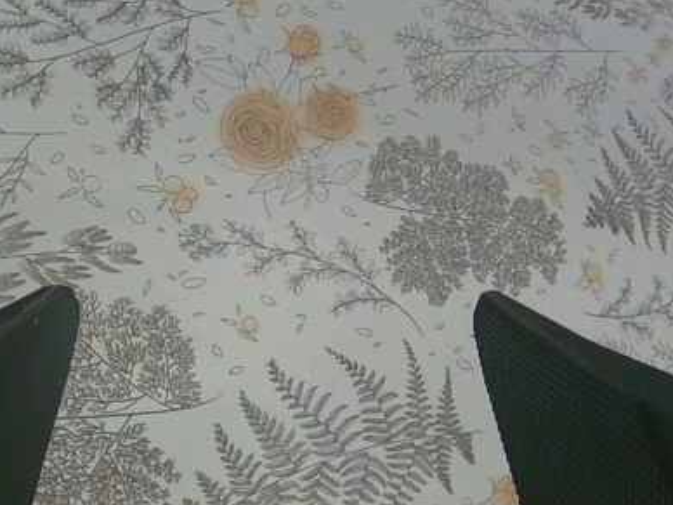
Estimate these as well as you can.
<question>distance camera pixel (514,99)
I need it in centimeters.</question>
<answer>40.1 centimeters.</answer>
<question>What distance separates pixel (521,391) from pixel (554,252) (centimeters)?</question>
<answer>28.4 centimeters.</answer>
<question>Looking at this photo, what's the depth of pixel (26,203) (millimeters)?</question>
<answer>274 millimeters.</answer>
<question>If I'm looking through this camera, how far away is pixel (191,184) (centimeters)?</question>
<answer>30.7 centimeters.</answer>
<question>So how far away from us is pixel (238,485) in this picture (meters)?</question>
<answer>0.297 meters.</answer>
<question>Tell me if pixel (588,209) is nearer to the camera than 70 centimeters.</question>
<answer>Yes.</answer>
